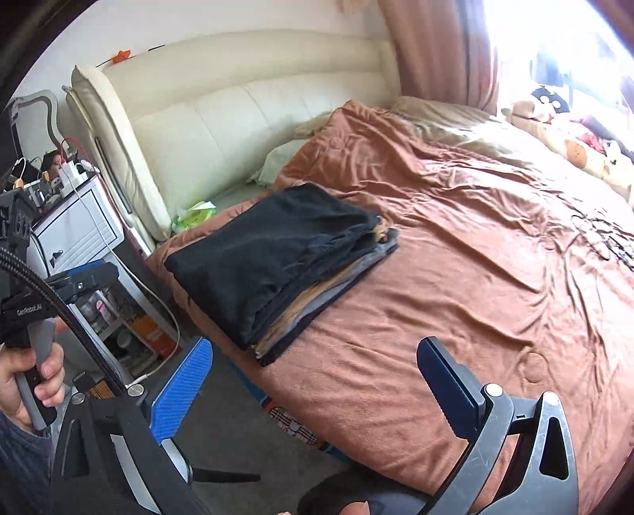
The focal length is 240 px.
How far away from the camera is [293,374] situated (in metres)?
0.327

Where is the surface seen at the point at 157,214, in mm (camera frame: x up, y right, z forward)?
(162, -453, 626)

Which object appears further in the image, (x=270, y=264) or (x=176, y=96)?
(x=176, y=96)

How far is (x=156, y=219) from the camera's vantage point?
24.71 inches

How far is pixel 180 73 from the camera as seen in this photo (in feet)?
1.852

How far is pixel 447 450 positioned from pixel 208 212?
0.773 metres

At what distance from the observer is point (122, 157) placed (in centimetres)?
48.8

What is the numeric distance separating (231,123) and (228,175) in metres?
0.205

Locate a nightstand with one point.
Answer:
(75,234)

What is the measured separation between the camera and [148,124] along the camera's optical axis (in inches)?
21.63

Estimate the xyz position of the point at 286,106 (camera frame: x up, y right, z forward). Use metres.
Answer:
(0.708, -0.115, 0.924)

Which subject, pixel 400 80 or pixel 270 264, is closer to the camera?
pixel 270 264

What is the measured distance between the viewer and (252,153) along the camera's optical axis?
0.836 m

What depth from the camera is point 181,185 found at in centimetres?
67.2

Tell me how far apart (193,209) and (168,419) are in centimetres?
74.8

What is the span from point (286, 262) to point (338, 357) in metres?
0.160

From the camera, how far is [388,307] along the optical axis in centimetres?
38.0

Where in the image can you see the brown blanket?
(475, 258)

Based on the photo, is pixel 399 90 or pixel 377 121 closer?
pixel 377 121
